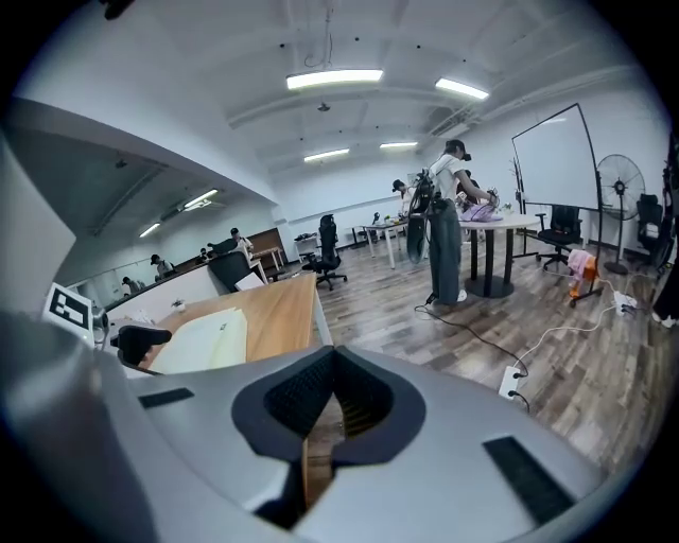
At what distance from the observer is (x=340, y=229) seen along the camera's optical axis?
199.09 inches

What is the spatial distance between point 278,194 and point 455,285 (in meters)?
5.09

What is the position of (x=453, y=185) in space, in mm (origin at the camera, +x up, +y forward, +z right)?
(683, 1063, 948)

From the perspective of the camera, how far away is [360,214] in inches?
195.96

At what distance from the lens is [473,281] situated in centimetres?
156.7

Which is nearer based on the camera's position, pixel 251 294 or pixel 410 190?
pixel 251 294

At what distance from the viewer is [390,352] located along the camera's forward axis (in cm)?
108.0

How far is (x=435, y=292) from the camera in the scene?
1452 mm

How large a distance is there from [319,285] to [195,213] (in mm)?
5175

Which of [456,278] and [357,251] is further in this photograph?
[357,251]

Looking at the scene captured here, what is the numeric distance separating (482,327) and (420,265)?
1.65 meters

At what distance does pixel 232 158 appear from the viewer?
82.97 inches

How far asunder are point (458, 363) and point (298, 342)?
1.07 m

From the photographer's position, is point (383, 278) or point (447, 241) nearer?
point (447, 241)

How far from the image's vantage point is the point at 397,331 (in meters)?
1.28

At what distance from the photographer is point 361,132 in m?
3.64

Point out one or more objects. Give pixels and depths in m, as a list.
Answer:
- folder (208,342): 0.253 m

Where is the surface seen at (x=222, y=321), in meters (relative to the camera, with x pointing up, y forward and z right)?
(-0.135, 0.337, -0.289)
